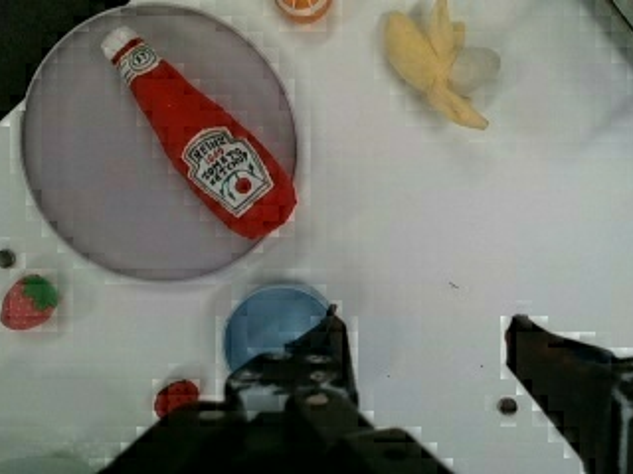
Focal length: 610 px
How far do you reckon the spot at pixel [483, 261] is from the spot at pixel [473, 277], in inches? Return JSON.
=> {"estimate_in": 0.7}
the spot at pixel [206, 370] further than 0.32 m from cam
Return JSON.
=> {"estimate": true}
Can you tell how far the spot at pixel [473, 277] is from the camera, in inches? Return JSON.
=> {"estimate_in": 22.6}
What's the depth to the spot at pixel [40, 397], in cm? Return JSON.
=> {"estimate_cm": 55.5}
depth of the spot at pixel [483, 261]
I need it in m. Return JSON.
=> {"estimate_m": 0.576}
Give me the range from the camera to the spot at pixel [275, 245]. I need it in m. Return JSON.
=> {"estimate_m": 0.567}
